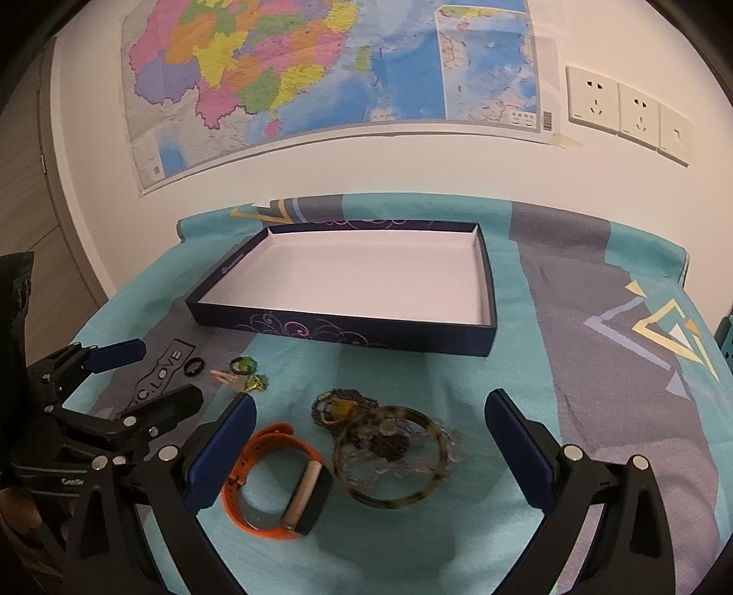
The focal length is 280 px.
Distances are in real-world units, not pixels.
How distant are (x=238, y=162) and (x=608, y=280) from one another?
61.4 centimetres

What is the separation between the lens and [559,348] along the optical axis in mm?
191

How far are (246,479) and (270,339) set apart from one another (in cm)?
12.8

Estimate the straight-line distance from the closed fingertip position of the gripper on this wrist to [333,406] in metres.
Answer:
0.055

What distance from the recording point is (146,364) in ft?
0.752

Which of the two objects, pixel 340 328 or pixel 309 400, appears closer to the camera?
pixel 309 400

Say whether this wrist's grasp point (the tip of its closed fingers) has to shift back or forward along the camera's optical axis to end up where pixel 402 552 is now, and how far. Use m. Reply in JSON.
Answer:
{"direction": "back", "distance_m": 0.025}

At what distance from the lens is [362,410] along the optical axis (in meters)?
0.171

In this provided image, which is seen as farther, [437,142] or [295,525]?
[437,142]

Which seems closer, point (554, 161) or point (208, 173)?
point (554, 161)

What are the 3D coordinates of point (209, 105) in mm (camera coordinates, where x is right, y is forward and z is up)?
(-304, 354, 403)

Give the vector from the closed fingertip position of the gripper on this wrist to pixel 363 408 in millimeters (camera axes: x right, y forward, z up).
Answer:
(-5, 43, -22)

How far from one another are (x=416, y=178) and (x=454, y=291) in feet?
0.693

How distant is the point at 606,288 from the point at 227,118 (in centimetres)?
64.2

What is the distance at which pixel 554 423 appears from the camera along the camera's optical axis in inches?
5.69

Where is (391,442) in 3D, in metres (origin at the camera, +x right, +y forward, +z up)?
(0.013, 0.151, -0.073)

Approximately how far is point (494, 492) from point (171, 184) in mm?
781

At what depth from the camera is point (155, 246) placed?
2.154 feet

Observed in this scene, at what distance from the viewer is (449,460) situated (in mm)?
143

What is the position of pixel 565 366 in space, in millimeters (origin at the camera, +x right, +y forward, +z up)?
(152, 176, -39)

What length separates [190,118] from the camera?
37.7 centimetres

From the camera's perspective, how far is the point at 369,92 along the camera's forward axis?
304 mm

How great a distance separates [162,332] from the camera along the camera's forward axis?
0.269 meters

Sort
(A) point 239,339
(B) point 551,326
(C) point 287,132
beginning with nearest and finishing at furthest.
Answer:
1. (B) point 551,326
2. (A) point 239,339
3. (C) point 287,132

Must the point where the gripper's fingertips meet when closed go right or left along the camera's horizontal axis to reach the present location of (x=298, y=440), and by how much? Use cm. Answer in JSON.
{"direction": "left", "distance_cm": 4.2}

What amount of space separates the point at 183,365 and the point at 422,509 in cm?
23.8

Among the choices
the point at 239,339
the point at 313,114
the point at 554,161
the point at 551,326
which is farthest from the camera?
the point at 313,114
